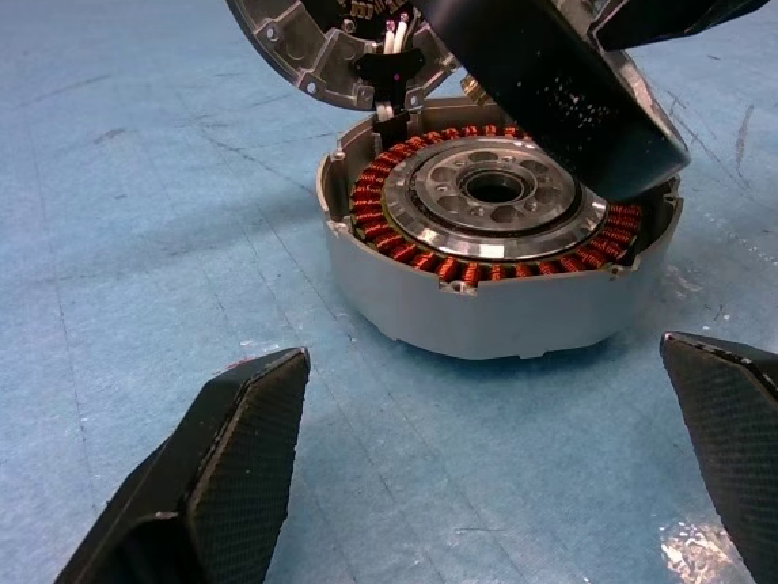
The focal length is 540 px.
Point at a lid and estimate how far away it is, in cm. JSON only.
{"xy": [513, 16], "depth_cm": 9.0}
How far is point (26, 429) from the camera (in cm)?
12.1
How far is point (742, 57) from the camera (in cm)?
28.5
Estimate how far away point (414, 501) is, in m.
0.11
